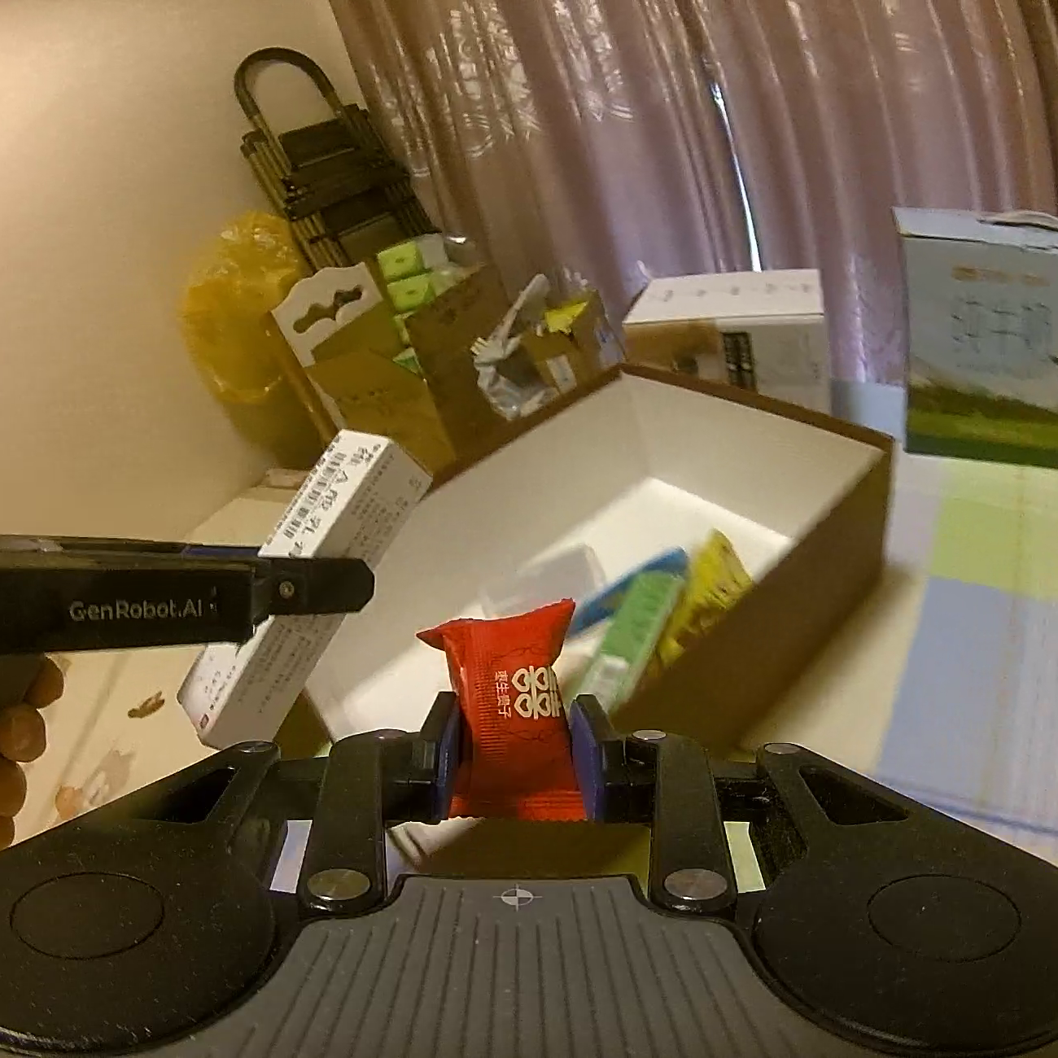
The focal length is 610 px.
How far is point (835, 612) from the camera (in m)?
0.33
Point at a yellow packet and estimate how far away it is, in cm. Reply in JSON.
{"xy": [719, 578], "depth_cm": 37.5}
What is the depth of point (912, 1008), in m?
0.03
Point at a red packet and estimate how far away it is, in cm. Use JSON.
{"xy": [515, 769], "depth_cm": 12.9}
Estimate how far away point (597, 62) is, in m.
1.07
